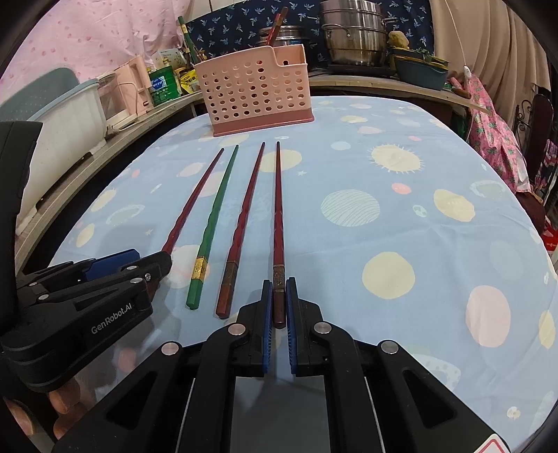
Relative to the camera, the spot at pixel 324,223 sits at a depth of 0.162 m.
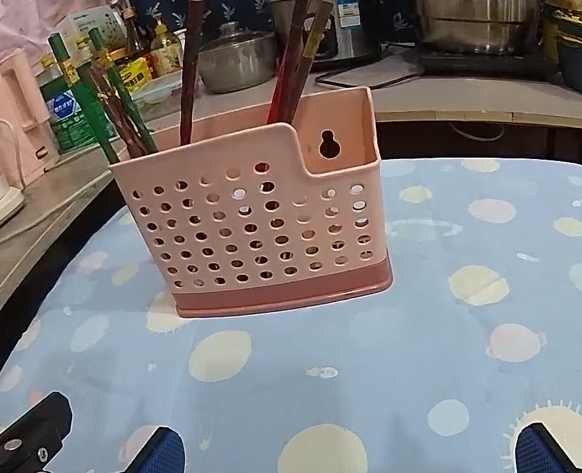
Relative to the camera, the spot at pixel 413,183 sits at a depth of 0.440 m.
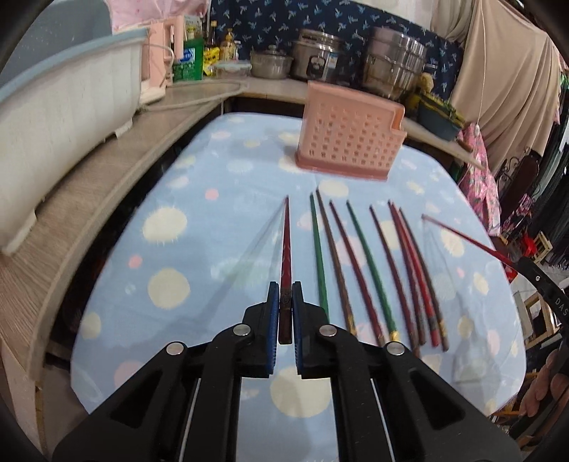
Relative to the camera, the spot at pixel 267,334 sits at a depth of 0.072 m.
